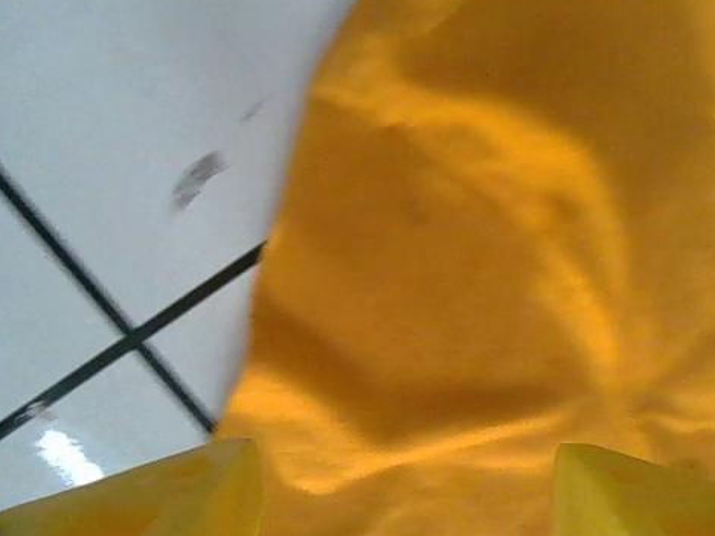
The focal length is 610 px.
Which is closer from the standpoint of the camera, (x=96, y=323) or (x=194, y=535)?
(x=194, y=535)

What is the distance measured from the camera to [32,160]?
0.145 metres

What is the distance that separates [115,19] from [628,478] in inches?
5.56

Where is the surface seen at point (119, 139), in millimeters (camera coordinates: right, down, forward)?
(-57, -31, 147)

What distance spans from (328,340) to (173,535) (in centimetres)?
10.0

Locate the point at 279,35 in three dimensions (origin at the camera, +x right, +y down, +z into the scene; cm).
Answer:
(-1.9, -5.8, 14.9)

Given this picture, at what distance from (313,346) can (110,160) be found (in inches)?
2.71

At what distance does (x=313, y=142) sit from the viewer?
0.155 metres

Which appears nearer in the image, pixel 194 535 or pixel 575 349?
pixel 194 535

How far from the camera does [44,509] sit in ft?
0.238

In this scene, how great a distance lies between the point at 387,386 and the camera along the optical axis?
0.171 metres

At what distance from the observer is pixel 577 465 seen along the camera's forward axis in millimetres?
82

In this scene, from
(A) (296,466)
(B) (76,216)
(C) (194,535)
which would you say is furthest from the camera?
(A) (296,466)

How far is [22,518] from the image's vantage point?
71mm

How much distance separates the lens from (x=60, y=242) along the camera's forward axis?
14.9 centimetres

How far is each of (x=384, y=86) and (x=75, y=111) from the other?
2.93 inches

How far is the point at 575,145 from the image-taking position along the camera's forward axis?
0.167 metres

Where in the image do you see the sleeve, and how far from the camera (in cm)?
[401, 494], 17.9 cm
